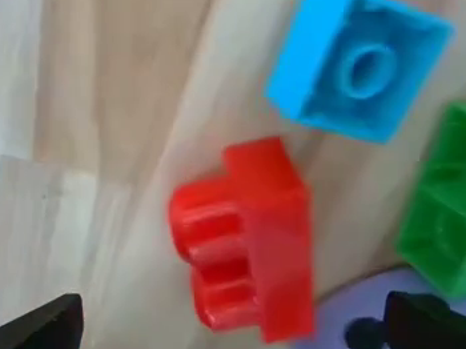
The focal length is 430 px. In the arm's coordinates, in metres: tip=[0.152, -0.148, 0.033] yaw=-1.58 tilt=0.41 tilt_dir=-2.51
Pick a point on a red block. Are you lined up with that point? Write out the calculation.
Red block: at (237, 212)
Where the gripper would land: (215, 257)
Gap right in the image ~ 0.005 m
Gap up in the image ~ 0.015 m
Image right, in the arm's axes = (cos(yaw), sin(yaw)) = (cos(-1.58), sin(-1.58)) = (-0.009, -1.000)
Image up, in the arm's axes = (-sin(yaw), cos(yaw)) = (1.000, -0.009)
Move = gap right * image right + gap up * image up = 0.005 * (-0.009, -1.000) + 0.015 * (1.000, -0.009) = (0.015, -0.005) m
New position = tip + move = (0.152, -0.148) + (0.015, -0.005) = (0.167, -0.153) m
Distance to move = sqrt(0.015**2 + (-0.005)**2) = 0.016 m
Lined up (within 0.02 m)? 0.016 < 0.02, so yes
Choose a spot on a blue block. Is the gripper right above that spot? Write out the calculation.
Blue block: at (364, 44)
Where the gripper would land: (215, 257)
Gap right in the image ~ 0.037 m
Gap up in the image ~ 0.054 m
Image right, in the arm's axes = (cos(yaw), sin(yaw)) = (cos(-1.58), sin(-1.58)) = (-0.009, -1.000)
Image up, in the arm's axes = (-sin(yaw), cos(yaw)) = (1.000, -0.009)
Move = gap right * image right + gap up * image up = 0.037 * (-0.009, -1.000) + 0.054 * (1.000, -0.009) = (0.054, -0.037) m
New position = tip + move = (0.152, -0.148) + (0.054, -0.037) = (0.206, -0.185) m
Distance to move = sqrt(0.054**2 + (-0.037)**2) = 0.065 m
Lined up (within 0.02 m)? 0.065 >= 0.02, so no
